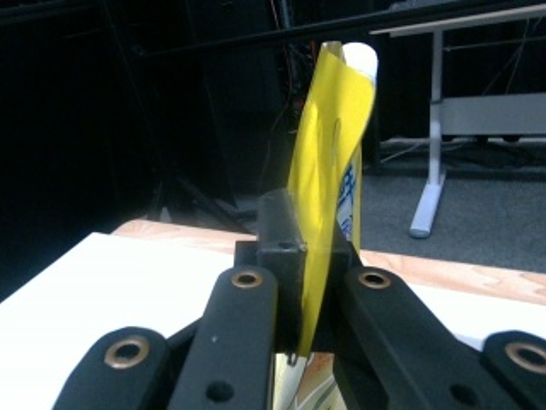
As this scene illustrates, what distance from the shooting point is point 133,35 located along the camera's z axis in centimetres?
120.0

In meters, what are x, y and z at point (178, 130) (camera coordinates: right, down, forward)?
(-0.379, -0.296, 1.456)

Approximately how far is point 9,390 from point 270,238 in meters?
0.38

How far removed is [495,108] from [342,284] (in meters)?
1.63

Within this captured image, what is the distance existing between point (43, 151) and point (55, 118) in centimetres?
10.5

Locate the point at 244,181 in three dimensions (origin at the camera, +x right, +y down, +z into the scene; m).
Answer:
(-0.128, -0.103, 1.649)

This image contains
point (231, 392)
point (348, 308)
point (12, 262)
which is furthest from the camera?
point (12, 262)

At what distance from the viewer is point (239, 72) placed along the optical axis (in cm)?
143.5

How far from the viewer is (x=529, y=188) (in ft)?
5.14

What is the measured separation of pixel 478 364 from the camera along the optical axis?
0.05 meters

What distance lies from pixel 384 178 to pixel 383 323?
6.100 feet

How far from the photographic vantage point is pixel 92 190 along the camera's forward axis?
3.890 ft

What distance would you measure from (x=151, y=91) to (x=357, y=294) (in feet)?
4.42

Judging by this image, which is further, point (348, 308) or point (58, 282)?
point (58, 282)

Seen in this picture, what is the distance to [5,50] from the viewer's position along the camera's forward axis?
3.000ft

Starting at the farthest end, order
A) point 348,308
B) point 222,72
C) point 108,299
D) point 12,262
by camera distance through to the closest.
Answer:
1. point 222,72
2. point 12,262
3. point 108,299
4. point 348,308

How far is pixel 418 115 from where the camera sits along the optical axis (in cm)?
185.9

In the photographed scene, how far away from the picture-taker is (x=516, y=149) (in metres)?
1.80

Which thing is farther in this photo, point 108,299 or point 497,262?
point 497,262

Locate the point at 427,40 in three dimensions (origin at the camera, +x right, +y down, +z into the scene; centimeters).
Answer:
(66.7, -71.5, 164.1)

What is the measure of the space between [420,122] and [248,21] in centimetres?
101.2

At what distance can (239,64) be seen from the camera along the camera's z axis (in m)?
1.42

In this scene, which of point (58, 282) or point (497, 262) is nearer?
point (58, 282)
